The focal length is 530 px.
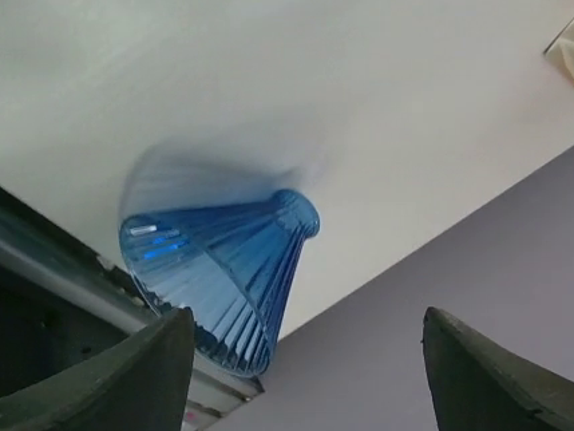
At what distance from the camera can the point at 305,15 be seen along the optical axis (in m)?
0.22

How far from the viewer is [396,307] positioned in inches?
20.19

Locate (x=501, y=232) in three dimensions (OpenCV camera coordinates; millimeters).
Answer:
(216, 17, 518)

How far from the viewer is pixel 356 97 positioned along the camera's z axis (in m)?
0.27

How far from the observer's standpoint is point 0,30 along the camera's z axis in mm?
165

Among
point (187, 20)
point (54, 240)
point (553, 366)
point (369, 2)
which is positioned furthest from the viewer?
point (553, 366)

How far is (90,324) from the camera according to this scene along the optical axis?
0.29 metres

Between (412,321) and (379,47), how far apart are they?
322mm

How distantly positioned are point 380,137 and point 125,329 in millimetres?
187

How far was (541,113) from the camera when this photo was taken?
37.9 centimetres

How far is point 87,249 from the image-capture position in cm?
26.5

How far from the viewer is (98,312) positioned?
0.29m

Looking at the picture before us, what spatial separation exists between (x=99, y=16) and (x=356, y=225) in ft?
0.76

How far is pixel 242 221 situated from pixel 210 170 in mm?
29

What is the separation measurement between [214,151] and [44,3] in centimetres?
9.7

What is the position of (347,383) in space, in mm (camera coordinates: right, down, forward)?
(58, 162, 493)

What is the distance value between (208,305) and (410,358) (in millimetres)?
298

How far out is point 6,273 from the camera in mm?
233

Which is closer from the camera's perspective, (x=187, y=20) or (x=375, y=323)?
(x=187, y=20)

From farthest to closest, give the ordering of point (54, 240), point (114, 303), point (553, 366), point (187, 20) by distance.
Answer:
1. point (553, 366)
2. point (114, 303)
3. point (54, 240)
4. point (187, 20)

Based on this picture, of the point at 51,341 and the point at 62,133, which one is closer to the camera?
the point at 62,133

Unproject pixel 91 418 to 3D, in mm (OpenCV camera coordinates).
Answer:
(-30, 31, 79)

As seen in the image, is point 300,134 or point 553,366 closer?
point 300,134
